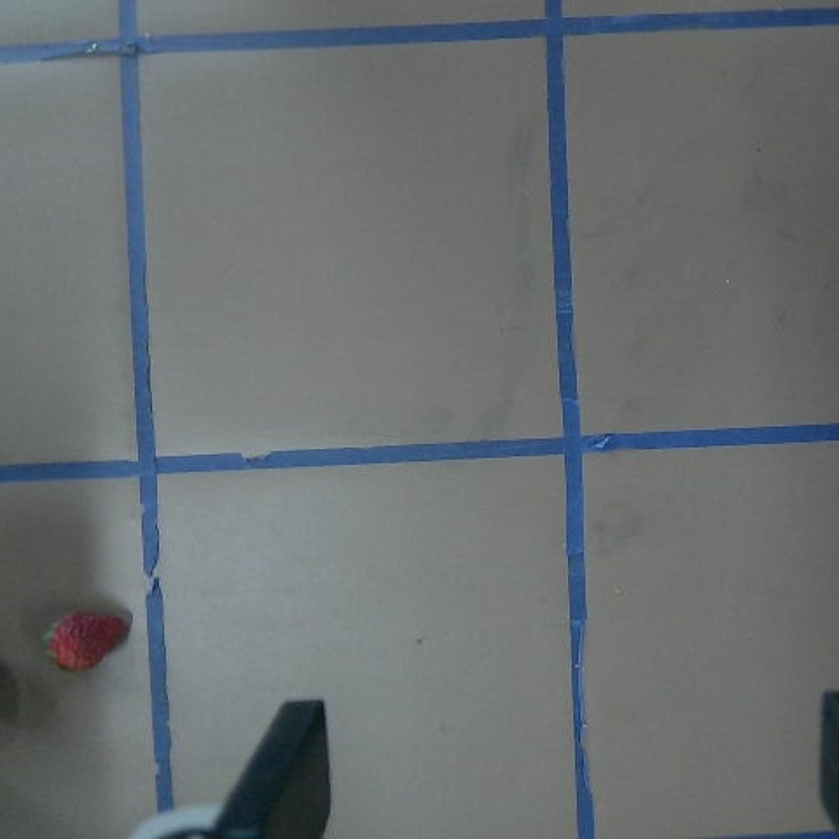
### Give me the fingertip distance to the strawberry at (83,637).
Estimated at 37.4 cm.

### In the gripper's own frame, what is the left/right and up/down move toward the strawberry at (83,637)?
It's 24.6 cm left and 8.7 cm down.

